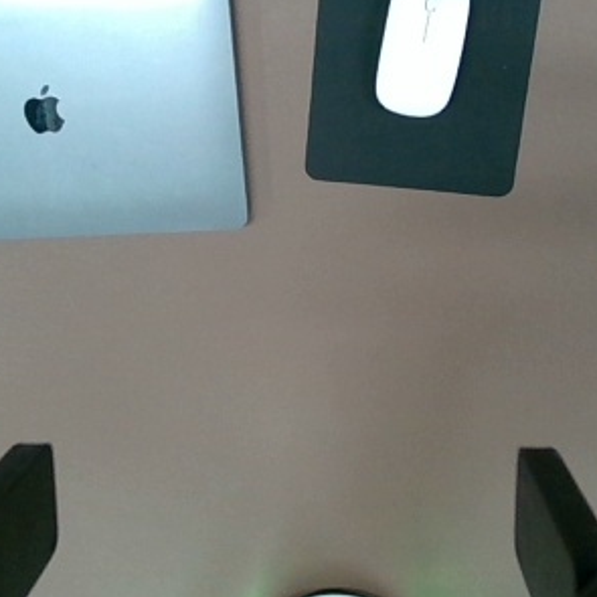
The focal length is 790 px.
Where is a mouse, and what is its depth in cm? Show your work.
Position in the image: (423, 35)
Opposite edges: (385, 31), (463, 47)
Span in the image = √((463 − 385)² + (47 − 31)²) = 80 px
Actual span ≈ 5.8 cm
Distance = focal length × actual span ÷ span in the image = 790 × 5.8 ÷ 80 = 57.3 cm
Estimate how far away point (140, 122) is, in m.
0.604
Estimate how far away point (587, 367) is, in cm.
66.2
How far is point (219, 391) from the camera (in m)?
0.676
